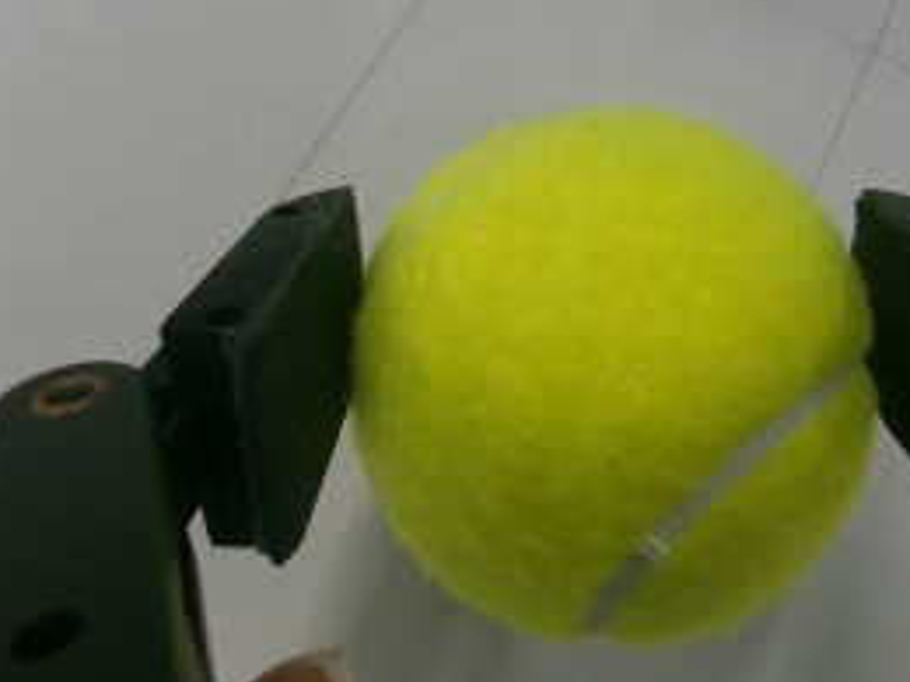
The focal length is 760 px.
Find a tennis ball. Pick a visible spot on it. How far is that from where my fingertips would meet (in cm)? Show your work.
Where the fingertips would meet: pixel (589, 275), depth: about 10.8 cm
Tennis ball: pixel (614, 407), depth: about 6.4 cm
Forward = object depth - fingertip depth = 6.4 - 10.8 = -4.4 cm
Right of the fingertips: about 0.0 cm
Down from the fingertips: about 1.3 cm
Total distance = sqrt(forward^2 + right^2 + down^2) = sqrt((-4.4)^2 + 0.0^2 + 1.3^2) = 4.6 cm
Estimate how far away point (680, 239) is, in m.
0.068
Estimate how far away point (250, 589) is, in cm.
12.5
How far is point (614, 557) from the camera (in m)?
0.067
